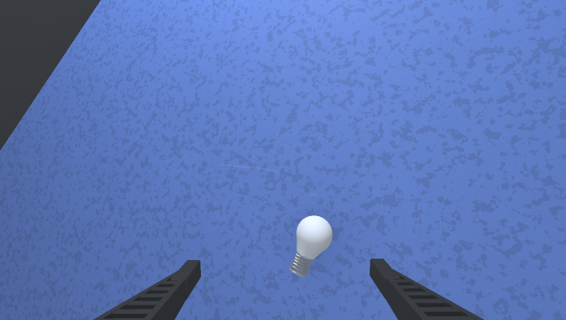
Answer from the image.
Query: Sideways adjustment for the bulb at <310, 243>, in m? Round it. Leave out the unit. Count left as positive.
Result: -0.02
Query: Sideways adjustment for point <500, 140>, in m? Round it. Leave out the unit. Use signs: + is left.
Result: -0.15
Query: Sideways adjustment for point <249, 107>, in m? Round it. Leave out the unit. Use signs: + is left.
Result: +0.03
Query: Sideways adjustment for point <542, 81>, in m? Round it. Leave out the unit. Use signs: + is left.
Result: -0.18
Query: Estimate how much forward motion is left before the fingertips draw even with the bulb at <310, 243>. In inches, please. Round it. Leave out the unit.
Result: 1
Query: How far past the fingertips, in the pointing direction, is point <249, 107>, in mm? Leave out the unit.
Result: 103
